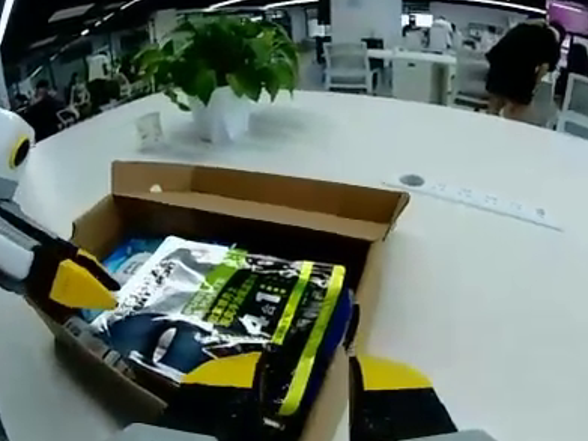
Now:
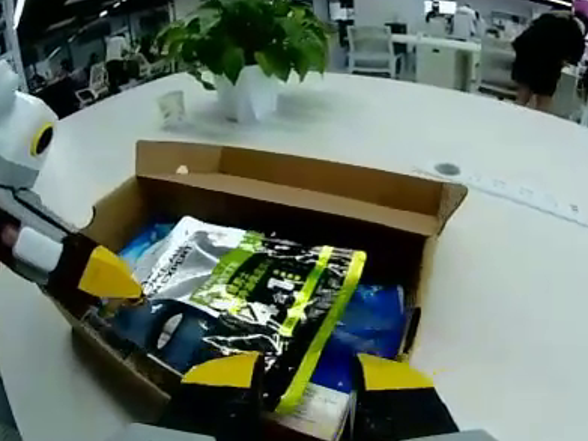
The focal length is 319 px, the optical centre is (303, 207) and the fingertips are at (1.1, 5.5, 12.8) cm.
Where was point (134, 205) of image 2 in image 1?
[111, 222]
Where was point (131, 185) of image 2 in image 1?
[107, 203]
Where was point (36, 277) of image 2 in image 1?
[14, 286]
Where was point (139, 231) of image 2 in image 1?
[116, 246]
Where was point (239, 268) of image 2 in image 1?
[226, 284]
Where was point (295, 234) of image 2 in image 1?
[263, 246]
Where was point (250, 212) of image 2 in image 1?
[220, 227]
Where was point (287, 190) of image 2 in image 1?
[257, 206]
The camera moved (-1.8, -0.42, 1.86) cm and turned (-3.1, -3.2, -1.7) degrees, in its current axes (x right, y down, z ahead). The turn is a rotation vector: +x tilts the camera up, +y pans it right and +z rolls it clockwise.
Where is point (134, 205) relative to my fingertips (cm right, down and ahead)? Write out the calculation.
Match in image 1: (111, 222)
Lens distortion: too large to triangulate
Estimated depth ≈ 30.4 cm
Right of the camera ≈ -17.9 cm
Down from the camera ≈ -0.2 cm
From the fingertips = (right, down, depth) - fingertips = (-17.9, -0.2, 30.4) - (1.1, 5.5, 12.8) = (-19.0, -5.7, 17.6) cm
Is that point where the fingertips would close? no
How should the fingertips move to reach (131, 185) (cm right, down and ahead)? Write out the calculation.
Match in image 1: (107, 203)
Lens distortion: too large to triangulate
Estimated depth ≈ 29.6 cm
Right of the camera ≈ -17.8 cm
Down from the camera ≈ -2.2 cm
From the fingertips = (right, down, depth) - fingertips = (-17.8, -2.2, 29.6) - (1.1, 5.5, 12.8) = (-18.9, -7.7, 16.8) cm
Is that point where the fingertips would close? no
